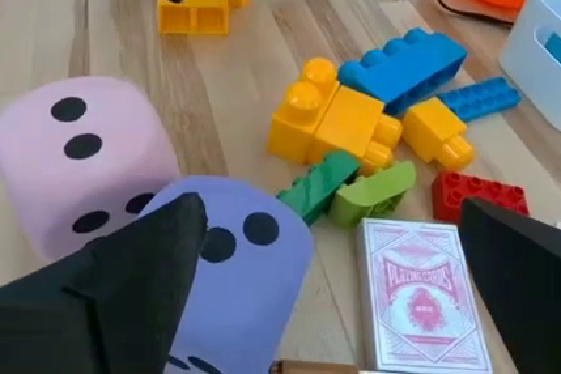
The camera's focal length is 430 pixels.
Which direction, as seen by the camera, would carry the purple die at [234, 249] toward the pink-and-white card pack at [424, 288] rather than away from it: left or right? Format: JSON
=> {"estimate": "right"}
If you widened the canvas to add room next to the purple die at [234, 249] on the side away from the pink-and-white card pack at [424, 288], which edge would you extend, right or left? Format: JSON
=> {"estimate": "left"}
